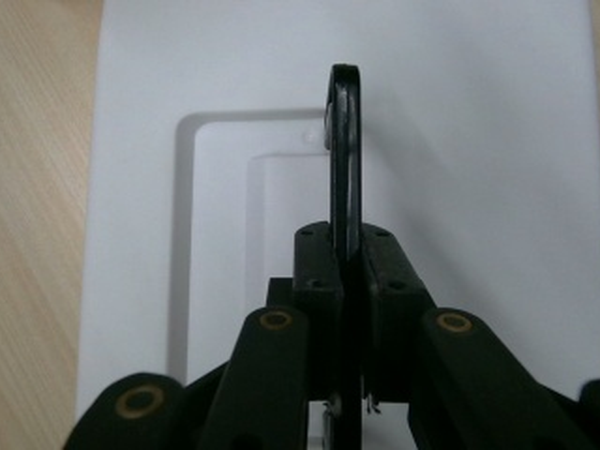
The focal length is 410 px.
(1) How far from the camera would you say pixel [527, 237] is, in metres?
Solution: 0.121 m
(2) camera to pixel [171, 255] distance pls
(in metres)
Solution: 0.126 m
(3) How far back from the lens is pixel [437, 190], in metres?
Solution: 0.123 m
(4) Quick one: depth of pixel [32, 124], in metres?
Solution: 0.177 m
